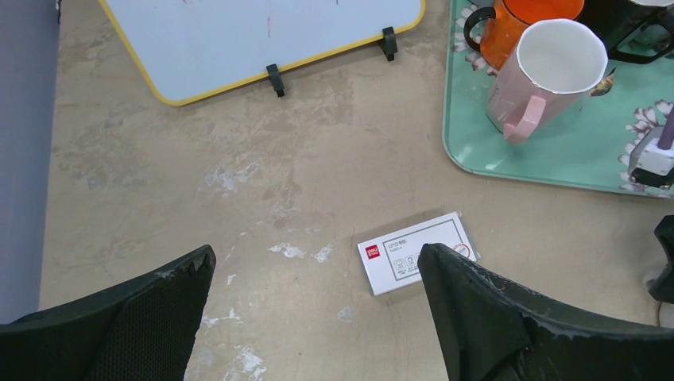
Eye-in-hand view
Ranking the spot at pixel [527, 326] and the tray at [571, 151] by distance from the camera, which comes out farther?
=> the tray at [571, 151]
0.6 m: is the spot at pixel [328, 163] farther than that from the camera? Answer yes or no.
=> no
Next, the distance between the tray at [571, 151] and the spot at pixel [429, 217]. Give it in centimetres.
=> around 19.3 cm
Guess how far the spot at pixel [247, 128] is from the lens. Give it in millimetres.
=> around 430 mm
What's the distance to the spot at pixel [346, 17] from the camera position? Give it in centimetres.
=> around 40.4 cm
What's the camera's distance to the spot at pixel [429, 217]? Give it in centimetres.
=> around 39.3 cm
